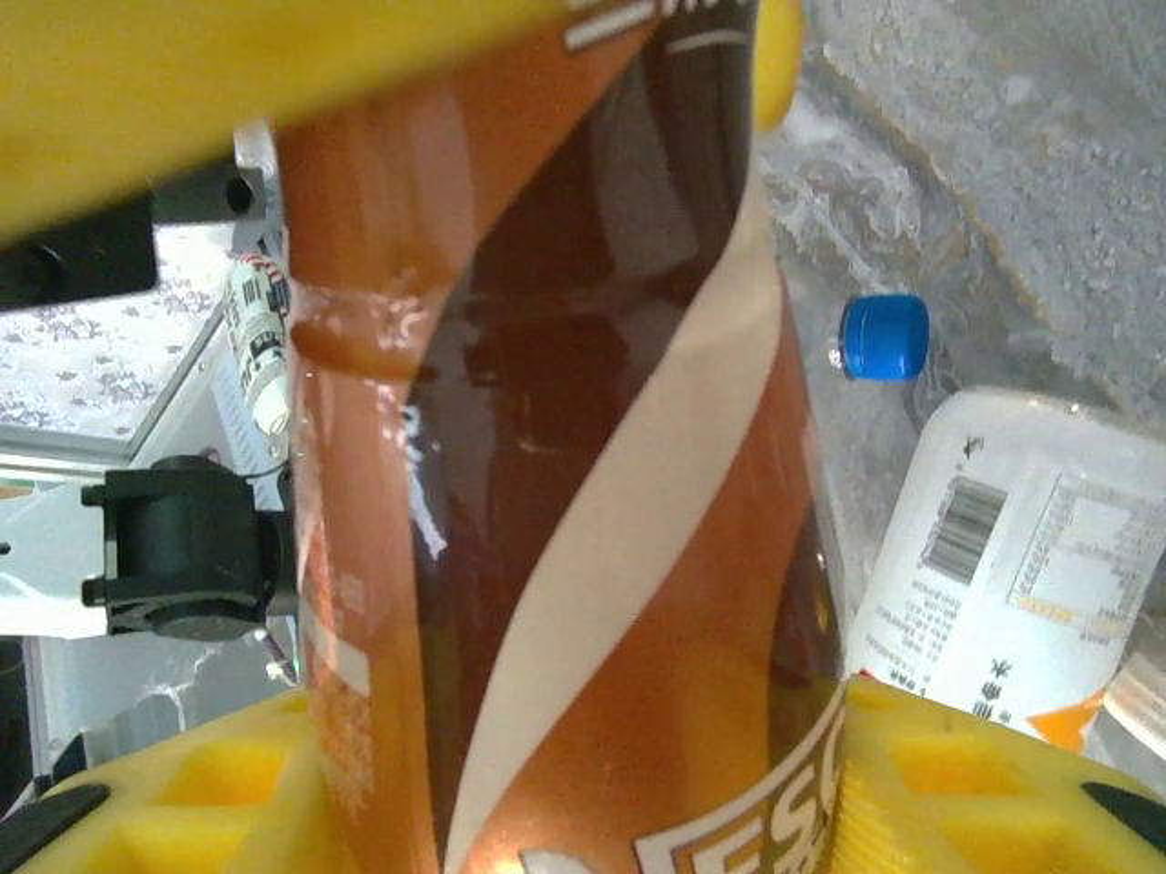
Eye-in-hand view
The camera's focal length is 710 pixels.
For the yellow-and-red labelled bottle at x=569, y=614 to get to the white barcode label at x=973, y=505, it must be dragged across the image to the right.
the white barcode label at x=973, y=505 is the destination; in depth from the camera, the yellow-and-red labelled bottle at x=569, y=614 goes farther
